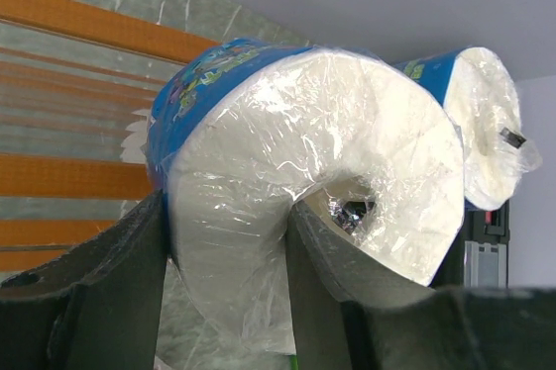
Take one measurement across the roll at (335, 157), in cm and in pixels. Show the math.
Actual size ≈ 9.8 cm
Endpoints: (173, 241), (439, 105)
Apparent size = sqrt((439 - 173)^2 + (241 - 105)^2) = 299 px
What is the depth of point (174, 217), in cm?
12.7
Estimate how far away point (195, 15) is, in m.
0.62
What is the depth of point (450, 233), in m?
0.16
